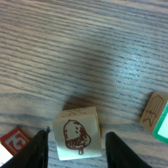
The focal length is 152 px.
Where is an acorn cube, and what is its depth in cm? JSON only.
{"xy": [74, 130], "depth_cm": 10.2}
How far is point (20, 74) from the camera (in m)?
0.14
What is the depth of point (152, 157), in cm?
12.7
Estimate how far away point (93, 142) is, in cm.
10.0
